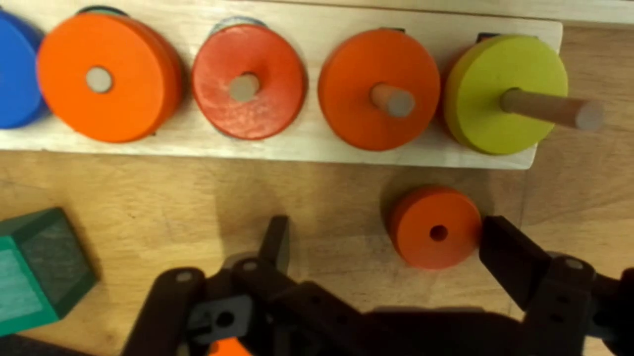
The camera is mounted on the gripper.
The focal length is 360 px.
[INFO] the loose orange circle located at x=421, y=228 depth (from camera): 148 mm
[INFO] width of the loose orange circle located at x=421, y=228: 37 mm
